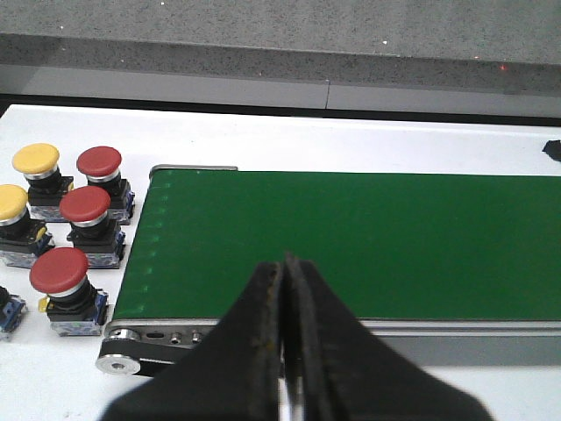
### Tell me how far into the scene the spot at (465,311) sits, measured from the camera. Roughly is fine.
approximately 12 inches

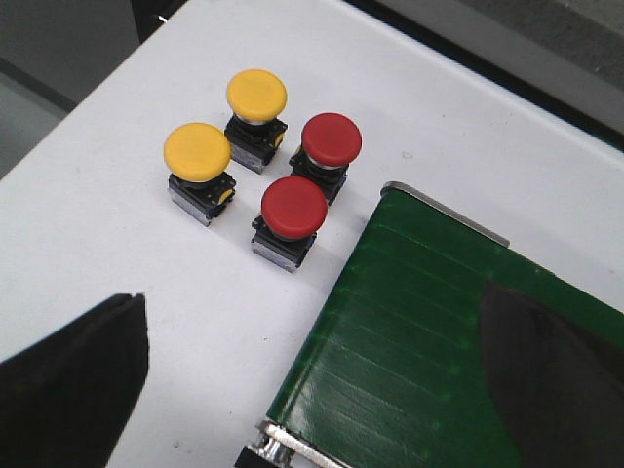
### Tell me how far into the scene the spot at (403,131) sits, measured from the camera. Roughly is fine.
approximately 16 inches

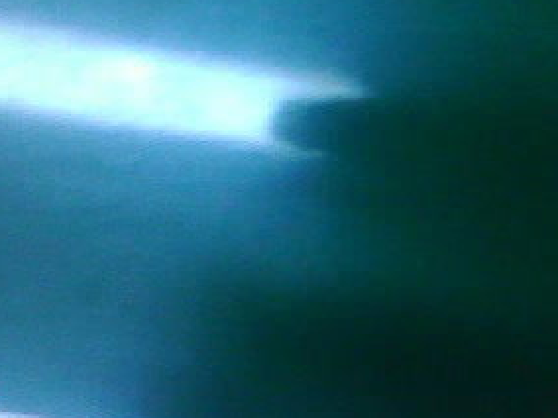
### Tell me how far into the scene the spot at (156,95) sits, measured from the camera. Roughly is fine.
approximately 9 inches

